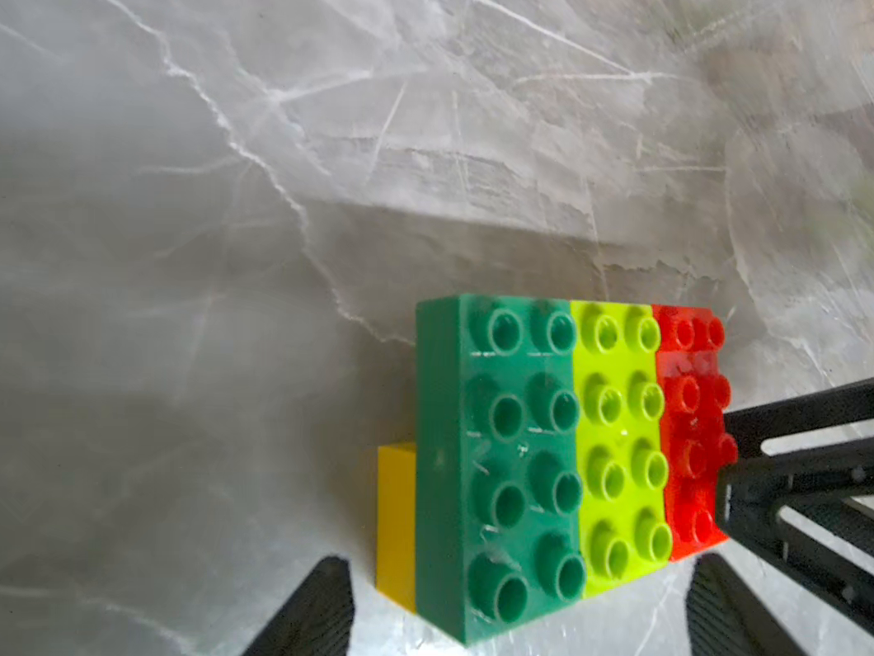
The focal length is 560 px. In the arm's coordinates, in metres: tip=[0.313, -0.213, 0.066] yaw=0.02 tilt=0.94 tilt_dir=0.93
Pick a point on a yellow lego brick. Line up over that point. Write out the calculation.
Yellow lego brick: at (394, 471)
Spot straight below the gripper: (466, 569)
Offset right in the image: about -0.001 m
Offset up in the image: about 0.015 m
Image right, in the arm's axes = (cos(yaw), sin(yaw)) = (cos(0.02), sin(0.02)) = (1.000, 0.020)
Image up, in the arm's axes = (-sin(yaw), cos(yaw)) = (-0.020, 1.000)
Move = offset right * image right + offset up * image up = -0.001 * (1.000, 0.020) + 0.015 * (-0.020, 1.000) = (-0.001, 0.015) m
Target = tip + move = (0.313, -0.213) + (-0.001, 0.015) = (0.312, -0.198) m
Distance to move = sqrt((-0.001)^2 + 0.015^2) = 0.015 m
Lined up to begin with (within 0.02 m)? 0.015 < 0.02, so yes
